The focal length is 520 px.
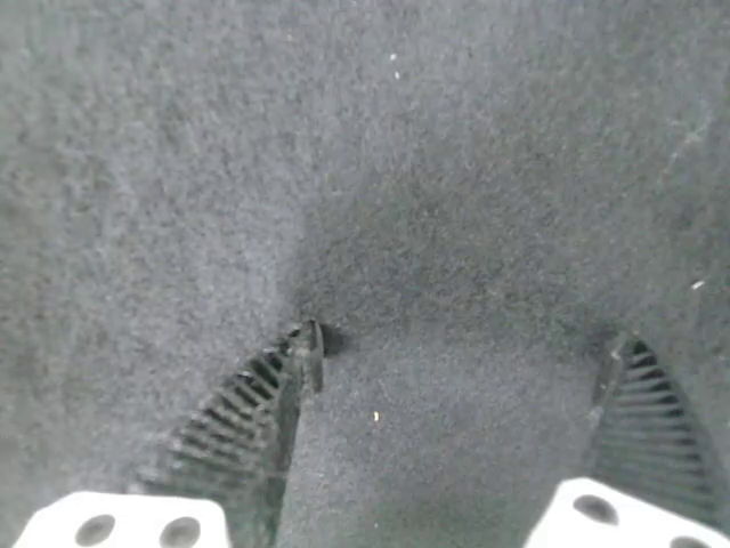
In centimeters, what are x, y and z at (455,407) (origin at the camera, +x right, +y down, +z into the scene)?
(2.4, 3.5, 12.9)

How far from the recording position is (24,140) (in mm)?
103

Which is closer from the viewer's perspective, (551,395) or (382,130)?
(382,130)

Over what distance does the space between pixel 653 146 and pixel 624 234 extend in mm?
19

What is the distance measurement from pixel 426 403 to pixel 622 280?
0.054 meters

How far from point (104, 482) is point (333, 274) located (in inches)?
3.30

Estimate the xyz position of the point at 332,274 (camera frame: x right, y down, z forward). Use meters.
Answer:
(-0.006, 0.002, 0.115)

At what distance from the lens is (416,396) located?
0.128 meters

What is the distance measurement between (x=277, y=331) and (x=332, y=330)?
1.3 centimetres

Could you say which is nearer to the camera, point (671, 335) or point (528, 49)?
point (528, 49)

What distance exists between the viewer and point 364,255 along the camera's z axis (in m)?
0.113

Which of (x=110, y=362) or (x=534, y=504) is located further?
(x=534, y=504)

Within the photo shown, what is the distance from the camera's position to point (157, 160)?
105 mm

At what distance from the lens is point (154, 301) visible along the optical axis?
11.6cm

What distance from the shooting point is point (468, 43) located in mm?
98

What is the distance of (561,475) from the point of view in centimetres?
13.8

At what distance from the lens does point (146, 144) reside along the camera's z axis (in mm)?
103

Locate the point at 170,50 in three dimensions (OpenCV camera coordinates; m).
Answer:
(-0.035, -0.040, 0.097)

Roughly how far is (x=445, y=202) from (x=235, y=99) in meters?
0.047

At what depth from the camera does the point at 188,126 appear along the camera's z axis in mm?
102

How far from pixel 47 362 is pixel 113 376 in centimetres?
1.5

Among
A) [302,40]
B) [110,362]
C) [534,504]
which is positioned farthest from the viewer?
[534,504]

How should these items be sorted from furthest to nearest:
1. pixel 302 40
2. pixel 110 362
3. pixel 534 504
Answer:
pixel 534 504, pixel 110 362, pixel 302 40
